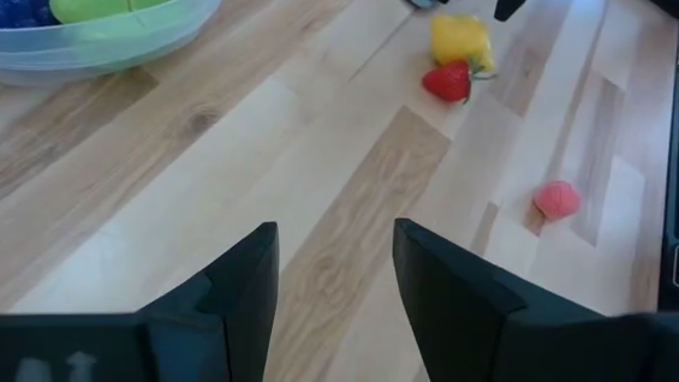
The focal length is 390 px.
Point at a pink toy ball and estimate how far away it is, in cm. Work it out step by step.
Position in the image: (557, 197)
Endpoints: (543, 212), (572, 187)
Span in pixels = √((572 - 543)² + (212 - 187)²) = 38 px
Actual span ≈ 2.6 cm
Depth = focal length × actual span / span in pixels = 390 × 2.6 / 38 = 26.7 cm
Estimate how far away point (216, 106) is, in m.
0.25
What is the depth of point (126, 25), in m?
0.20
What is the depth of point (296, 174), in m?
0.24
